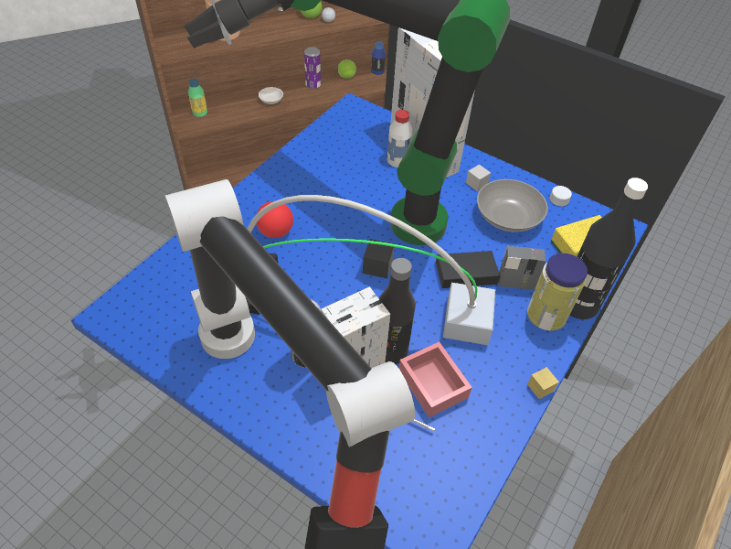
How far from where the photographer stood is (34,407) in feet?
6.590

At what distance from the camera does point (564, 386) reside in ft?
6.966

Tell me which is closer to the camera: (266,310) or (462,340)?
(266,310)

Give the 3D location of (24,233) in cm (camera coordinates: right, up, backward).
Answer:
(-133.6, 15.9, -247.0)

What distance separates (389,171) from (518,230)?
0.324 meters

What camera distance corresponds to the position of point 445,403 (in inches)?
40.31

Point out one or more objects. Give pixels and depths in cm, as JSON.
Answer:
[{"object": "bottle", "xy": [608, 250], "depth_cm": 102.5}, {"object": "box", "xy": [521, 267], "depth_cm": 116.2}]

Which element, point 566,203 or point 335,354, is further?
point 566,203

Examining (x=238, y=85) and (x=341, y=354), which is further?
(x=238, y=85)

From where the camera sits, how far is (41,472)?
1878 millimetres

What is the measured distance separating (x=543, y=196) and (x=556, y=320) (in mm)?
316

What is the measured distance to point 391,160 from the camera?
1.410 meters

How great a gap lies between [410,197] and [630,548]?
2.483ft

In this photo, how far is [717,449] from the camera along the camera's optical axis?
950 millimetres

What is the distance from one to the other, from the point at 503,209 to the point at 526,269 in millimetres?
215

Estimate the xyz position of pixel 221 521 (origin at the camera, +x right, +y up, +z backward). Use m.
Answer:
(-0.412, -0.705, -1.807)

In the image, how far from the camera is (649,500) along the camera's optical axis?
1204 mm

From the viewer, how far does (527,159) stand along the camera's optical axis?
1.649m
